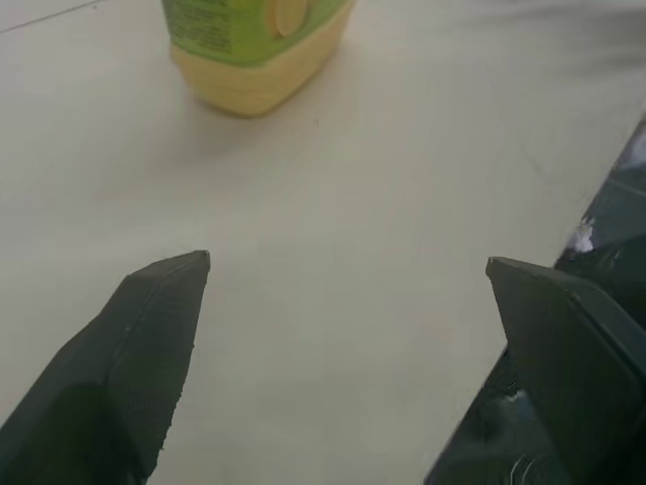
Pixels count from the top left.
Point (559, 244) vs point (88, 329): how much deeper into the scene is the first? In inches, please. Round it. 6
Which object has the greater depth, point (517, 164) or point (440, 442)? point (517, 164)
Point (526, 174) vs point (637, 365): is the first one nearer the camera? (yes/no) No
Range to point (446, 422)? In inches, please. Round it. 6
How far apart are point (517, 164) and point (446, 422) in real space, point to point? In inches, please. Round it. 6
